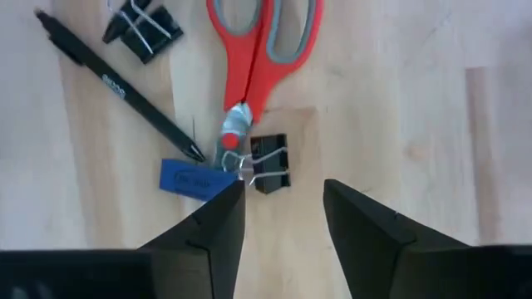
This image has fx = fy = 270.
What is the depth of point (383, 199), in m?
0.164
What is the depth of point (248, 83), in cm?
16.3
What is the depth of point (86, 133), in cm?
17.7
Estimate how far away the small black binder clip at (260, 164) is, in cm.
16.7
